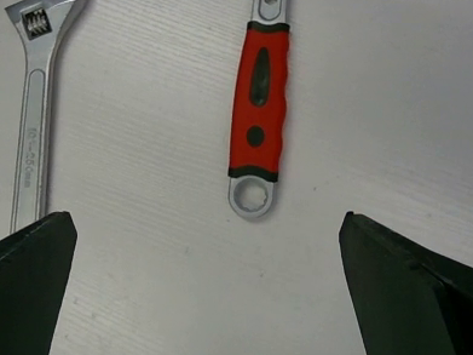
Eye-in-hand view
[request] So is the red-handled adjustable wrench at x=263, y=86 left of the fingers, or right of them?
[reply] Right.
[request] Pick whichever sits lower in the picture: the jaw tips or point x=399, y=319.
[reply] Point x=399, y=319.
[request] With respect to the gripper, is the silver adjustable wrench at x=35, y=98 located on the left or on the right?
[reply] Left.
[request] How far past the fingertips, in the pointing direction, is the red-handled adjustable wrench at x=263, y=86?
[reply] 0.161 meters.
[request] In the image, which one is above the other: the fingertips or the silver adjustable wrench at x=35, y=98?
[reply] The silver adjustable wrench at x=35, y=98.
